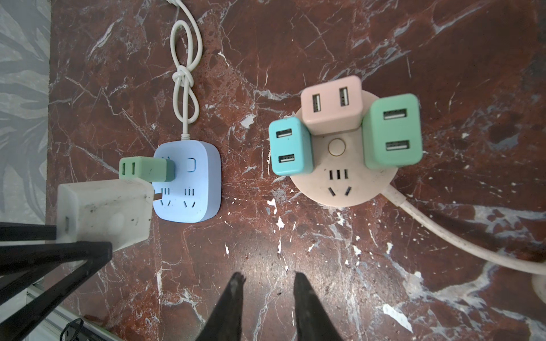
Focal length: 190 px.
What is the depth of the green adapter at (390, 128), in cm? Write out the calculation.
Physical span ≈ 4.1 cm
Opposite edges: (388, 96), (394, 166)
Apparent span = sqrt((394 - 388)^2 + (166 - 96)^2) = 70 px
Depth = focal length * physical span / apparent span = 190 * 4.1 / 70 = 11.1 cm
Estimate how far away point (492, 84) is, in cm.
15.5
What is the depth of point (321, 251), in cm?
20.5
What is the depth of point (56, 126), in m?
0.444
